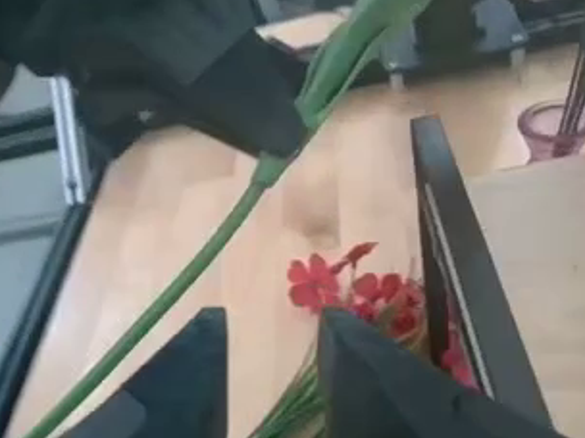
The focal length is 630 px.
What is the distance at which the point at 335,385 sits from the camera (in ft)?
0.325

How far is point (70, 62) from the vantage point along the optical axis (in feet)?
0.619

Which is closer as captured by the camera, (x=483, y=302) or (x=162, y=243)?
(x=483, y=302)

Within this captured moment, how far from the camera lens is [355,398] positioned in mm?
89

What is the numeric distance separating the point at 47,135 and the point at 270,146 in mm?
549

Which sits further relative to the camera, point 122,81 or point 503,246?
point 503,246

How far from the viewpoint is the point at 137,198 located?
22.17 inches

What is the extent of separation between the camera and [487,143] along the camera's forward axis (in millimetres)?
503

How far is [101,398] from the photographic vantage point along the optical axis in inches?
15.91

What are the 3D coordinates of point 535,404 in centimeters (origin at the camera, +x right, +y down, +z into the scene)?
(5.6, 4.3, 15.2)

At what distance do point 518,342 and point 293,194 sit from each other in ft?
1.162

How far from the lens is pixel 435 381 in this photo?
0.250 ft

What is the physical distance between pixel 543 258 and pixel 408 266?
0.209m

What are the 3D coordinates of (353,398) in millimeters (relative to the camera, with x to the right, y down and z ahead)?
(8, 26, 90)

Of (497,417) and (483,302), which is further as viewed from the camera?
(483,302)

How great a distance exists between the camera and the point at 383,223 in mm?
464

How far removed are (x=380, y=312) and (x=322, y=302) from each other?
0.052 meters

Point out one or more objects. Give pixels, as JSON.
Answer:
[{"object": "bare stalk", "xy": [129, 340]}]
